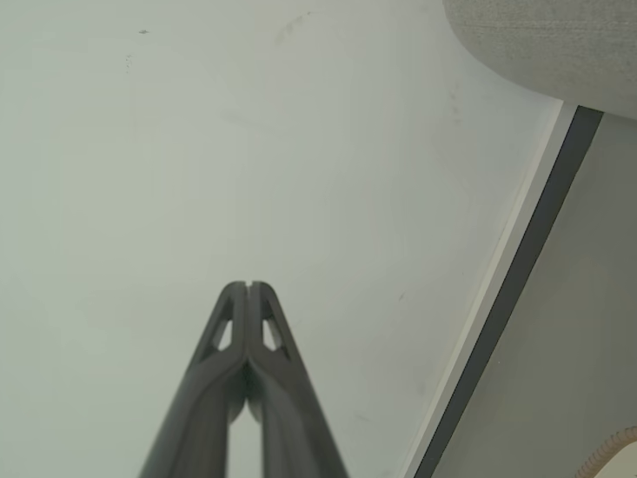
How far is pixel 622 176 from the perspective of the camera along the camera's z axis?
1.915ft

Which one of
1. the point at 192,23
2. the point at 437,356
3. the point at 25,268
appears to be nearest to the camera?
the point at 192,23

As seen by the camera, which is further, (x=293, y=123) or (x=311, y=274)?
(x=311, y=274)

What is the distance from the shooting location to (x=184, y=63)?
485mm

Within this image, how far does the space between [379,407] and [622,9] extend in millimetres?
690

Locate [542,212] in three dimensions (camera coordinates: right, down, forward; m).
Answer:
(0.315, -0.037, 0.648)

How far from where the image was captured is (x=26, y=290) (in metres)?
0.56

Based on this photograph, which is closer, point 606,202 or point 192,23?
point 192,23

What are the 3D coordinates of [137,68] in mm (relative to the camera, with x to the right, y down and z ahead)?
(-211, -201, 477)

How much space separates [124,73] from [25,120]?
0.14 metres

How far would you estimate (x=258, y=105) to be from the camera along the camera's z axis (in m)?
0.52

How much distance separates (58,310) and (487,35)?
62.8 cm

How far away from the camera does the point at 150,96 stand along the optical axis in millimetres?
492

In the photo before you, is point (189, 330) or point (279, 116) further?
point (189, 330)

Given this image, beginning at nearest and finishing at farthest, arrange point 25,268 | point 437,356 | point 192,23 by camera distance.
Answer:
1. point 192,23
2. point 25,268
3. point 437,356

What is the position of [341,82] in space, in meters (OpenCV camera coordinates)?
(0.026, -0.188, 0.529)

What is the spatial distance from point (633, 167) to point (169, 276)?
619 mm

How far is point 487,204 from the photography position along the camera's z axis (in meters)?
0.63

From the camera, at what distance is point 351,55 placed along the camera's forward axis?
0.52m

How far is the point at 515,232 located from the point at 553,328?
0.15 metres

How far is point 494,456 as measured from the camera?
732 millimetres

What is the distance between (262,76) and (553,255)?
1.636 ft

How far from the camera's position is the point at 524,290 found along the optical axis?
0.72 m
